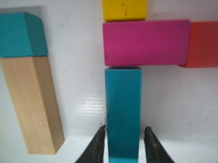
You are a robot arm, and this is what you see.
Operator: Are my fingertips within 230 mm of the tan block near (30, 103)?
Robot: Yes.
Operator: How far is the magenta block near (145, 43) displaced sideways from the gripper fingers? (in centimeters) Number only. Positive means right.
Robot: +1.2
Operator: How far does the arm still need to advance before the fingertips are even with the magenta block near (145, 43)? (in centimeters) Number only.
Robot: 1.2
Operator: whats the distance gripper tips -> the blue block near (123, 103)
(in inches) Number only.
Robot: 1.3
